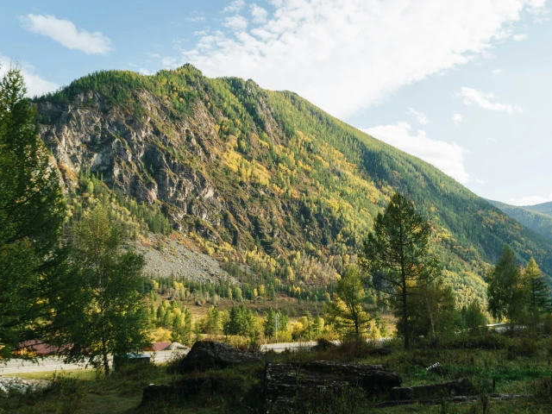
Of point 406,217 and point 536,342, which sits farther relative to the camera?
point 406,217

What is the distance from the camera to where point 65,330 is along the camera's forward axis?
57.2ft

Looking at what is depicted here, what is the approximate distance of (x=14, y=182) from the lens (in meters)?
13.7

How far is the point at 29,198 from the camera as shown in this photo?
50.2 feet

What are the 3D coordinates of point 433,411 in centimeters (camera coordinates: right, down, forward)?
(355, 459, 722)

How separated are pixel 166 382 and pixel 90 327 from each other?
1084cm

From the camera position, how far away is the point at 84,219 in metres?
30.6

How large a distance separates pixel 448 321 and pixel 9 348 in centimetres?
4275

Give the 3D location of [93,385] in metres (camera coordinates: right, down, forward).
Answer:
(-8.92, 8.91, 17.88)

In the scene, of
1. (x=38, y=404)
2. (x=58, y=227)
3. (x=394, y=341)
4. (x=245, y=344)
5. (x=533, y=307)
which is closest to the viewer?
(x=38, y=404)

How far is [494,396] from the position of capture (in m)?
8.36

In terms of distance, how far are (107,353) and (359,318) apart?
2994cm

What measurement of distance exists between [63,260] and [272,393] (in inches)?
509

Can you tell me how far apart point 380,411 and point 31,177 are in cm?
1615

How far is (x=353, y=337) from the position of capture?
4491 cm

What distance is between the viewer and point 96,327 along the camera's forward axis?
25459 mm

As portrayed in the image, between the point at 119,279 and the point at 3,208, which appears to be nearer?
the point at 3,208

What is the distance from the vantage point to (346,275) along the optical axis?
4391 centimetres

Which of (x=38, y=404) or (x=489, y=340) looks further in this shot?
(x=489, y=340)

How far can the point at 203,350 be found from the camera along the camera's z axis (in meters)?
17.3

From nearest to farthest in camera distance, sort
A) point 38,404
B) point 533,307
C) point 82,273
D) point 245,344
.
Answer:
1. point 38,404
2. point 82,273
3. point 245,344
4. point 533,307

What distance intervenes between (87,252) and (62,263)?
12.8 meters

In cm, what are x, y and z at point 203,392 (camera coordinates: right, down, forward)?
(-232, 609, 1144)
